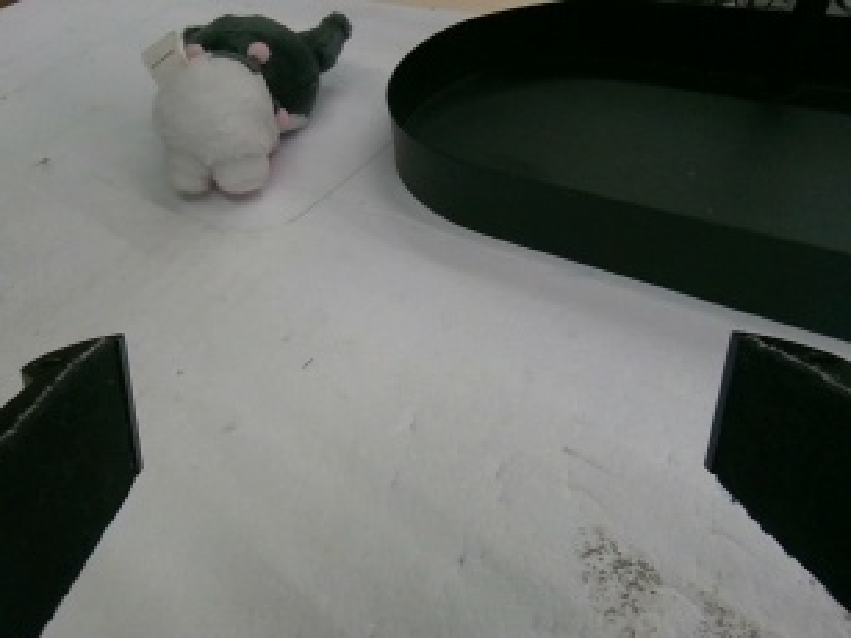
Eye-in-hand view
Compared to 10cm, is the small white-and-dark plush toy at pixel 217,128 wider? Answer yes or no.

No

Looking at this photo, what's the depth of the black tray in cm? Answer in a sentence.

I'd say 25.0cm.

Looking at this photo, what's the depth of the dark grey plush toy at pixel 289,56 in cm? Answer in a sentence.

It's about 27.6cm away.

